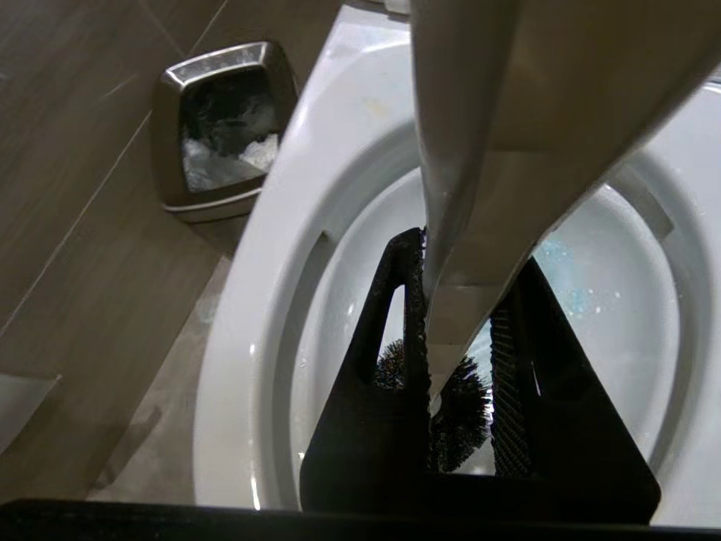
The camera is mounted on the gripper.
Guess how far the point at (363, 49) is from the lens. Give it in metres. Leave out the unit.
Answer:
0.405
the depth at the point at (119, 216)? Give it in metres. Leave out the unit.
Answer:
0.659
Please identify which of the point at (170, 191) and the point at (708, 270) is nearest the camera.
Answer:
point at (708, 270)
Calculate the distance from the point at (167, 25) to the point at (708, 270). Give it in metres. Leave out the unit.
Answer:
0.650
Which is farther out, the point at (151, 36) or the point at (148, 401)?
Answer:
point at (148, 401)
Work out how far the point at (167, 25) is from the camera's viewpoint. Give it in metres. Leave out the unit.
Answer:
0.626
